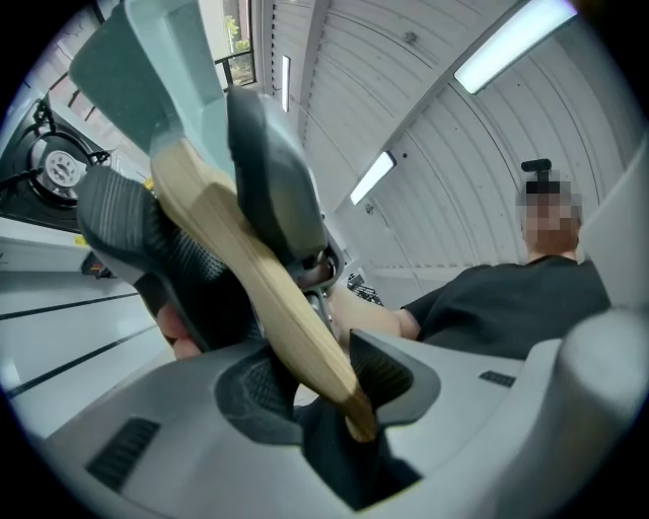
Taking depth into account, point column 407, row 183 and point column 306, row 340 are 7.4 ft apart.
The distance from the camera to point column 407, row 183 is 5.8 ft.
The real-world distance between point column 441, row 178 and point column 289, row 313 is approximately 6.7 ft.
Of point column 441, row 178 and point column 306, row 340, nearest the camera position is point column 306, row 340.
